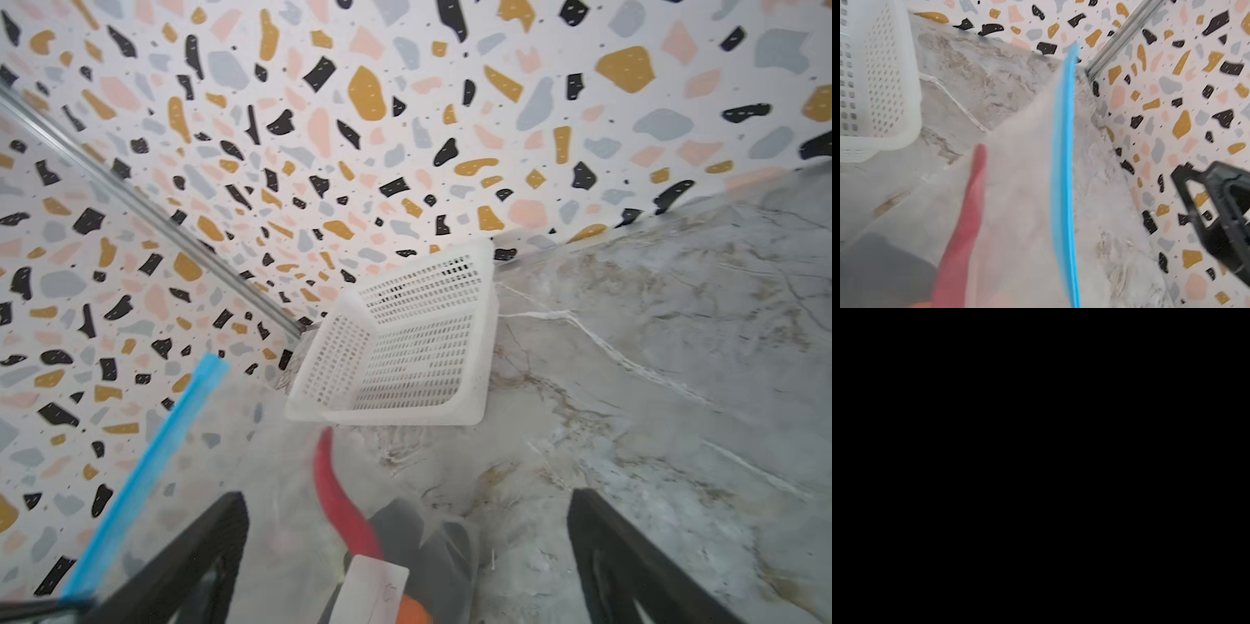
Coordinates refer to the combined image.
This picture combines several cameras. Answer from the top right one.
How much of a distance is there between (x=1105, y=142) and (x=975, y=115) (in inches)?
12.97

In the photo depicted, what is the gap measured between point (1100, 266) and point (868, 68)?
46.7 centimetres

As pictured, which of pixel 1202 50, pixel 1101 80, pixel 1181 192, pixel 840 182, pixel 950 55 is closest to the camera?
pixel 1181 192

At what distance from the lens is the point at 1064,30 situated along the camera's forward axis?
2.322ft

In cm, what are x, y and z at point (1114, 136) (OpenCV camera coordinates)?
(20.2, -4.4, 79.1)

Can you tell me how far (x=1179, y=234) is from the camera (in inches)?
24.95

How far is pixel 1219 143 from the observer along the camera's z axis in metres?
0.58

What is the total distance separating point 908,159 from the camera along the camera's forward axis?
1.370 feet

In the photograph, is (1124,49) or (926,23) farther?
(1124,49)

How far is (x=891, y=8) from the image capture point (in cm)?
39.6

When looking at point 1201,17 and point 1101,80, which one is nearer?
point 1201,17

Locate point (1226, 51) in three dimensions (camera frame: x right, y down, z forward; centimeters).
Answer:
(38.7, -20.1, 57.2)

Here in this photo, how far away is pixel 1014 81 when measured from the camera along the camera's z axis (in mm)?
616

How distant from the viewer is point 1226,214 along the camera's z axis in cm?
15.2

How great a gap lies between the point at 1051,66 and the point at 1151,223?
451mm

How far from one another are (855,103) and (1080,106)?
1.481 ft

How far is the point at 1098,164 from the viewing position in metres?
0.64
